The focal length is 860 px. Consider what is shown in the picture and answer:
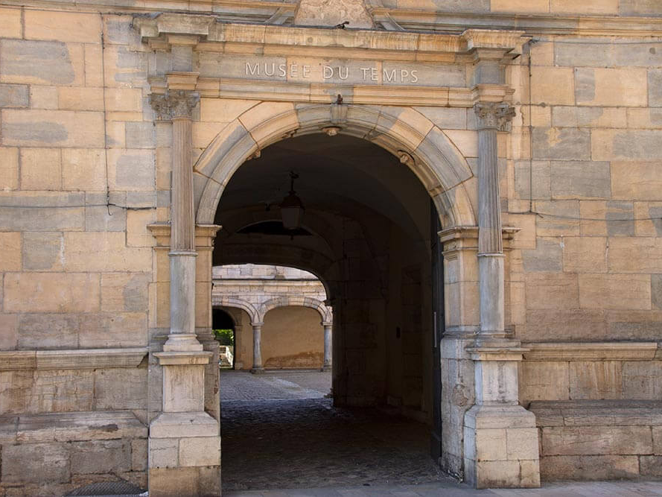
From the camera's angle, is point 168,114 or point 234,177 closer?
point 168,114

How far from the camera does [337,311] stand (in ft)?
47.0

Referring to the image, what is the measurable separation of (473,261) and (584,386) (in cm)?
148

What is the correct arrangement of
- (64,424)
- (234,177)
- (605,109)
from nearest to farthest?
(64,424), (605,109), (234,177)

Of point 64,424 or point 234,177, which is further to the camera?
point 234,177

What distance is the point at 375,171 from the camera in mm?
10140

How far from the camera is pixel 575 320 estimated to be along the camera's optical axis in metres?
7.59

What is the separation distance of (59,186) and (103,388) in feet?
5.39

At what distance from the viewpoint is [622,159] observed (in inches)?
306

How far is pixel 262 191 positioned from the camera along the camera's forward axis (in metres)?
12.5

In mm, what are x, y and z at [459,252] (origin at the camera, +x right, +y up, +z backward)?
(1096, -32, -7396)

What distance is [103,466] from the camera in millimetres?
6621

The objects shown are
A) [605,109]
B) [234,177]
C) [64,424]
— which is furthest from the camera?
[234,177]

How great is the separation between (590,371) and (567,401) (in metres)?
0.34

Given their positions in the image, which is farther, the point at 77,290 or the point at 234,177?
the point at 234,177

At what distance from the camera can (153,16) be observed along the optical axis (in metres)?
6.91

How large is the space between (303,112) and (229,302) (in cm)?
1983

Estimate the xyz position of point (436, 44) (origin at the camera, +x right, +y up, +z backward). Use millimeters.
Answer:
(901, 1739, -7363)

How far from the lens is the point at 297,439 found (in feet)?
32.5

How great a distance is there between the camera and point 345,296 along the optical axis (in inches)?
555

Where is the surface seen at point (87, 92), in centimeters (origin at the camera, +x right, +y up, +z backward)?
(-197, 127, -696)

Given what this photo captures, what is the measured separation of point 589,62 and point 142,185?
13.5 ft

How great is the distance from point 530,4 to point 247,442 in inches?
216
